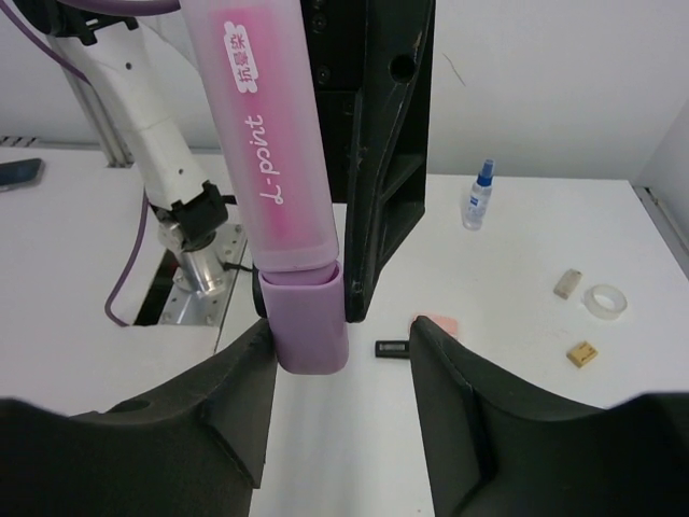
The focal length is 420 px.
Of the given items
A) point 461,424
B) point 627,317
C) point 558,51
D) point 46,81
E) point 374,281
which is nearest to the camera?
point 461,424

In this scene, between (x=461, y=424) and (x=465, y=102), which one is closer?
(x=461, y=424)

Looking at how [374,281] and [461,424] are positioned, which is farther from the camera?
[374,281]

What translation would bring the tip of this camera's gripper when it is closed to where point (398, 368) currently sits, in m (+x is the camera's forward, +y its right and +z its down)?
(0.395, 0.065, 0.115)

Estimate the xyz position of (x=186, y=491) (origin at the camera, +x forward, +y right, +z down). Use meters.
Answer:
(0.061, -0.024, 0.034)

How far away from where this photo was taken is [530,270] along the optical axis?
0.65 m

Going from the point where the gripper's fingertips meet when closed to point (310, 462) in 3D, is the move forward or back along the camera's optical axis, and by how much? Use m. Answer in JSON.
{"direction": "forward", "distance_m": 0.320}

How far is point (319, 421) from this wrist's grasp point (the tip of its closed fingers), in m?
0.39

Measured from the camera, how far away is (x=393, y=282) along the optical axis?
638 mm

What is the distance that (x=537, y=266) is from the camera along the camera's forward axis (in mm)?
655

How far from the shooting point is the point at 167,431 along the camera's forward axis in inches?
1.99

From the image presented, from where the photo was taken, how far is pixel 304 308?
0.12 meters

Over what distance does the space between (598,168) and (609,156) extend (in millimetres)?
31

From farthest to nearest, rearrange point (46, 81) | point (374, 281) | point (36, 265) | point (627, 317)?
point (46, 81)
point (36, 265)
point (627, 317)
point (374, 281)

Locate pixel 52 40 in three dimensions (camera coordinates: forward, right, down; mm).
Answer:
(380, -270, -200)

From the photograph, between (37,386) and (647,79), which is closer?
(37,386)

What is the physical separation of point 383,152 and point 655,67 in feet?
2.75

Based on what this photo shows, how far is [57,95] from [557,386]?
0.99m

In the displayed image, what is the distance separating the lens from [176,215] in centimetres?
50.5

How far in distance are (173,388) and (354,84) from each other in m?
0.13

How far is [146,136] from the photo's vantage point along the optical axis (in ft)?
1.45

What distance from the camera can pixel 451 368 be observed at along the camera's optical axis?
95 millimetres

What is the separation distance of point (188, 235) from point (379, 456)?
1.134 feet

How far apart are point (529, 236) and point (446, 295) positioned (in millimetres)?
196

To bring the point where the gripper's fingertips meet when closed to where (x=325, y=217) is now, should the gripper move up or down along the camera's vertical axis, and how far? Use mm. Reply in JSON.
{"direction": "up", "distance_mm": 34}

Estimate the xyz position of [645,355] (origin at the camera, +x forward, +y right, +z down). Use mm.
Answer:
(552, 390, 125)

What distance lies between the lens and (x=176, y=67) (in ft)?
2.54
